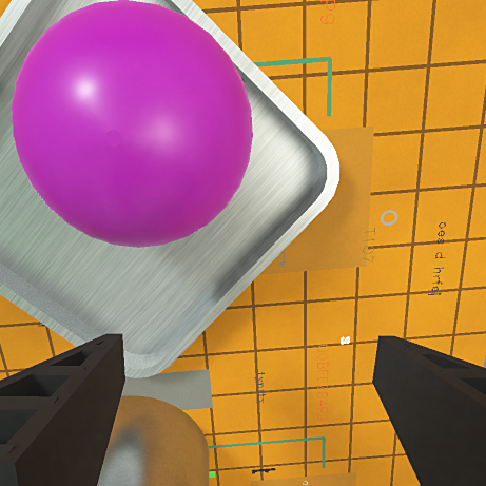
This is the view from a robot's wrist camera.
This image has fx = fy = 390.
The gripper must shift which way to line up with the tray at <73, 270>, left or right? Return JSON.
Answer: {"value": "left"}
The gripper must shift which way to line up with the ball, left or right? Return JSON.
Answer: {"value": "left"}
The gripper must shift which way to line up with the surface at <72, 335>, left or right? Return JSON.
Answer: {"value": "left"}
The gripper must shift which way to line up with the surface at <286, 81>, left or right? Return JSON.
Answer: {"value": "right"}
The gripper must shift which way to line up with the surface at <18, 312>, left or right? Return JSON.
Answer: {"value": "left"}
Determine if the end effector, advanced 37 millimeters along its pointing direction, would still be short of the tray. Return JSON.
Answer: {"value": true}
